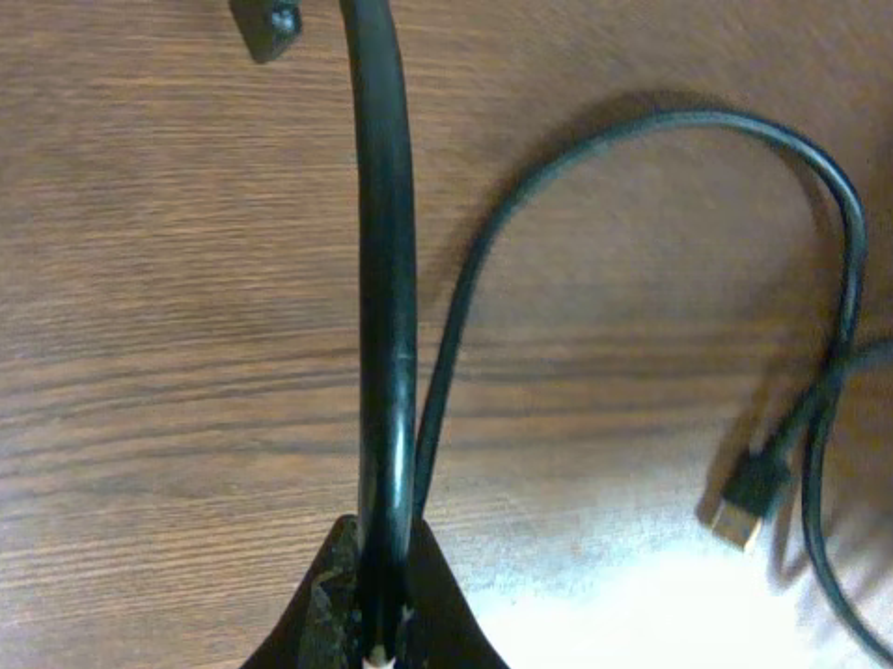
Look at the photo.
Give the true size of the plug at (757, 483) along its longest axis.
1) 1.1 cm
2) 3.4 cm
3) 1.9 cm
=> 2) 3.4 cm
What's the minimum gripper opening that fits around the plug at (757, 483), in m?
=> 0.019 m
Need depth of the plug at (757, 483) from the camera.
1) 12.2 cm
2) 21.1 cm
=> 2) 21.1 cm
